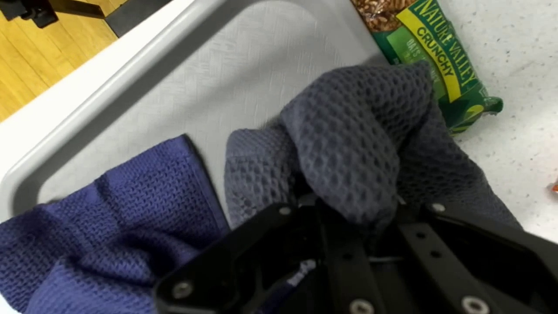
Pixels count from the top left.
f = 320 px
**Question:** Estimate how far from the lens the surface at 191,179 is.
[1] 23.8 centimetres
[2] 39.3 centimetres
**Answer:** 1

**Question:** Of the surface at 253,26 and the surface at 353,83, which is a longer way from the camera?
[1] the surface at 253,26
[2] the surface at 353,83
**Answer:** 1

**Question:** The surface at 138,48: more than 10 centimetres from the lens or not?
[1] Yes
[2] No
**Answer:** 1

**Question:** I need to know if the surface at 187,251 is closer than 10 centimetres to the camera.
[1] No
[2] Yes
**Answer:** 1

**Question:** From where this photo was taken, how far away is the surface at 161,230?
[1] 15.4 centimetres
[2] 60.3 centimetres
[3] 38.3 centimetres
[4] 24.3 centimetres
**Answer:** 4

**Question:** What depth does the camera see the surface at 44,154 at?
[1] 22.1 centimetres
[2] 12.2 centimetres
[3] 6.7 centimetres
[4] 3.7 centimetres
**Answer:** 1

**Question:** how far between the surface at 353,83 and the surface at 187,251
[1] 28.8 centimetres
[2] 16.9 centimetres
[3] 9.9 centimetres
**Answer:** 2

